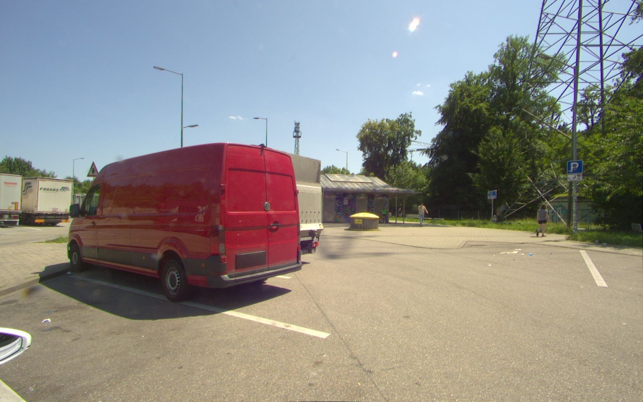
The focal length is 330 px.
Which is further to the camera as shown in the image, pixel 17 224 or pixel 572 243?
pixel 17 224

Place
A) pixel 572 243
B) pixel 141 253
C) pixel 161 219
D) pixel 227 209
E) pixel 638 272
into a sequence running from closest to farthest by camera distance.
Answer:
pixel 227 209 → pixel 161 219 → pixel 141 253 → pixel 638 272 → pixel 572 243

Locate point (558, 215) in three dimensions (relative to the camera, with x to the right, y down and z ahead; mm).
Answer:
(26956, 913, 37471)

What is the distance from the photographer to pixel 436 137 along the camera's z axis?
2193 inches

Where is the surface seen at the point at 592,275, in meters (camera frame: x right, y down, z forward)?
(6.26, 1.51, 7.60)

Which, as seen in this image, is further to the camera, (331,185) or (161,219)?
(331,185)

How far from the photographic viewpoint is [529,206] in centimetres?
4785

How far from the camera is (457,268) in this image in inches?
334

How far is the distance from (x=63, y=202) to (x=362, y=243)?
28.0 metres

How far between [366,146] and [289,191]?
64.0 meters

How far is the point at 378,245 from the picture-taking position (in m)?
14.1

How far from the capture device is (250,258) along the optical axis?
5.24m

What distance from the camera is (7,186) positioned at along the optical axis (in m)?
24.8

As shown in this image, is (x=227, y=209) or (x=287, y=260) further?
(x=287, y=260)

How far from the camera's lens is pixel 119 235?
660 cm

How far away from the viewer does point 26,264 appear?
8318 millimetres

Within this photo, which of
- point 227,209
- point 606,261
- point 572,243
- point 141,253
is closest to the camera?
point 227,209

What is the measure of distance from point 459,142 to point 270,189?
5150cm

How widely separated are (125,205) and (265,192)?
3.20m

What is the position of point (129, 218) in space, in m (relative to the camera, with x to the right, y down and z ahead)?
(-3.74, 0.22, 6.39)

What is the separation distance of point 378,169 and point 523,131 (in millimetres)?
25681

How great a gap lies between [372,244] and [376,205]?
16.4m

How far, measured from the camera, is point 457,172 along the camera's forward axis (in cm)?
4857
